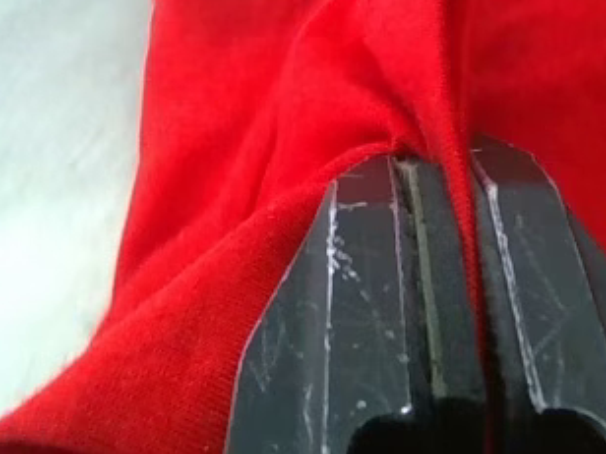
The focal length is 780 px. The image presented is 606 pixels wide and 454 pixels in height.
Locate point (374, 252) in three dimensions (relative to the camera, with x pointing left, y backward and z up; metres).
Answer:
(-0.006, -0.068, -0.002)

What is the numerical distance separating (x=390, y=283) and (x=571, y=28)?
0.075 metres

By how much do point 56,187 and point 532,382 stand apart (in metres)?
0.151

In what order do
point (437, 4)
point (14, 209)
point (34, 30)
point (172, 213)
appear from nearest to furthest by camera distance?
point (437, 4) → point (172, 213) → point (14, 209) → point (34, 30)

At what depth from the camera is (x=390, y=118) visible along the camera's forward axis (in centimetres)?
9.6

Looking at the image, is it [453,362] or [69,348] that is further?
[69,348]

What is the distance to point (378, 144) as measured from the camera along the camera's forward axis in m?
0.097

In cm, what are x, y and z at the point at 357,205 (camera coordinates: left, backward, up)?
(-0.5, -7.3, 0.2)

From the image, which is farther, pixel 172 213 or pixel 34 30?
pixel 34 30

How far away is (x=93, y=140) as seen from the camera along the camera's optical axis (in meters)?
0.190

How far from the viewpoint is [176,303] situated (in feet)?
0.292

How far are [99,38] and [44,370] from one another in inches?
4.09

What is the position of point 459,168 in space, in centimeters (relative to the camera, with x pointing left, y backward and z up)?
(-1.6, -7.9, 0.6)

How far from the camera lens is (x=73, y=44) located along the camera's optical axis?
8.92 inches

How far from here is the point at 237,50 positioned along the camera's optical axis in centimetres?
17.3

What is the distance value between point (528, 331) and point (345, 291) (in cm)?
1.5

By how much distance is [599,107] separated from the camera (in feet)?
0.363

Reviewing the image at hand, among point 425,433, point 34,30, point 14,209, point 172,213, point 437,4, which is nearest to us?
point 425,433

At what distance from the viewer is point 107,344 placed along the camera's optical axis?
8.9 cm

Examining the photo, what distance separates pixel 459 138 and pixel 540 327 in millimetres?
28

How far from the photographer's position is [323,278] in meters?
0.066

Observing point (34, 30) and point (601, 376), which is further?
point (34, 30)
